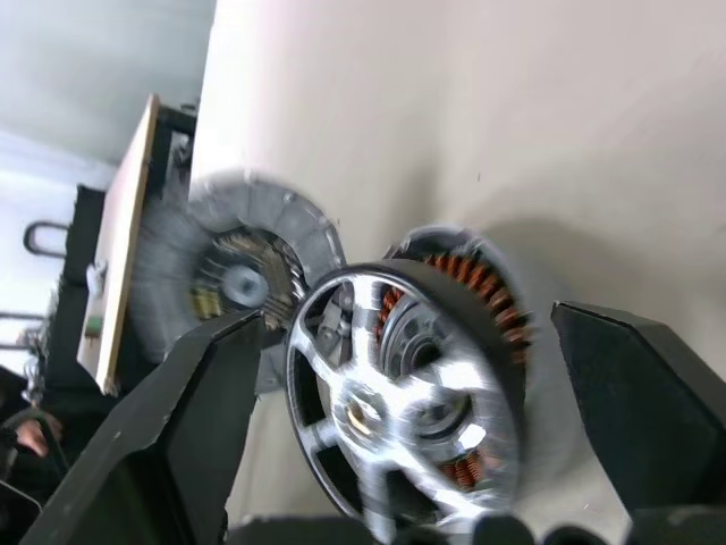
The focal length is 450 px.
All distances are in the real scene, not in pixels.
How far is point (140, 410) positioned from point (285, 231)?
0.11m

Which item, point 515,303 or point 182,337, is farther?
point 515,303

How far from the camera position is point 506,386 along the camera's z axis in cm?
10.5

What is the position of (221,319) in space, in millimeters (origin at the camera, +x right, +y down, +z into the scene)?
(-29, 9, 92)

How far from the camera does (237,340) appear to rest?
85 mm

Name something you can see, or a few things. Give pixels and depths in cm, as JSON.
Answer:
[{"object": "motor housing", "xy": [478, 278], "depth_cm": 12.3}]

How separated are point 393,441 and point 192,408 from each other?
0.215ft

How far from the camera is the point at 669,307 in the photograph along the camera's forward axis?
116 mm

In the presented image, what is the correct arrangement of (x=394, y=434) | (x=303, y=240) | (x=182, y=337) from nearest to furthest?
(x=182, y=337) → (x=394, y=434) → (x=303, y=240)

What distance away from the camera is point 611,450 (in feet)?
0.26

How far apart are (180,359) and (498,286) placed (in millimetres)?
84

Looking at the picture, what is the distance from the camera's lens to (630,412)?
0.247 feet

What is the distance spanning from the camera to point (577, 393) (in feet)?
0.30

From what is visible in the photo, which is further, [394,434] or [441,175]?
[441,175]

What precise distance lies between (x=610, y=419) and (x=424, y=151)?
0.15 m

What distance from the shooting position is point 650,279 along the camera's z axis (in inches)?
4.79

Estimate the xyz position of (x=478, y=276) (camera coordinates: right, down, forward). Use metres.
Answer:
(0.032, 0.000, 0.124)

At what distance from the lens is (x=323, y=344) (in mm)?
130
